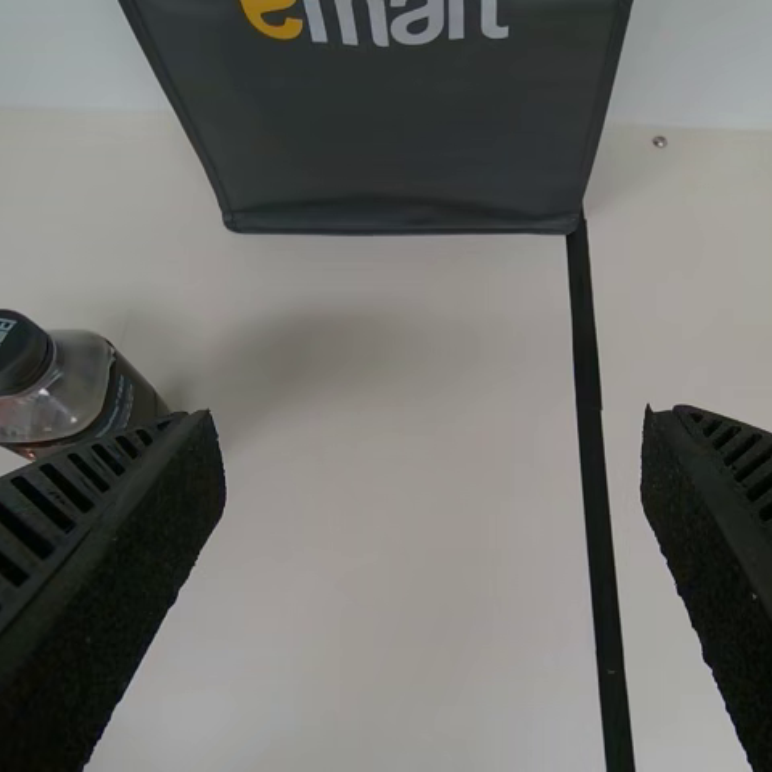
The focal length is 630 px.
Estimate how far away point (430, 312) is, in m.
0.500
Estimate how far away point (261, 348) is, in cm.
48.1
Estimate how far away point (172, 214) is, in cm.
53.1
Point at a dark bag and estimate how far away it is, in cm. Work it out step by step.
Pixel: (338, 116)
Endpoints: (179, 116), (603, 116)
Span in the image = 603 - 179 = 424 px
Physical span ~ 28.9 cm
Distance from the camera = focal length * physical span / span in the image = 630 * 28.9 / 424 = 42.9 cm
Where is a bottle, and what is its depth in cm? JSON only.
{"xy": [55, 390], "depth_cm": 31.8}
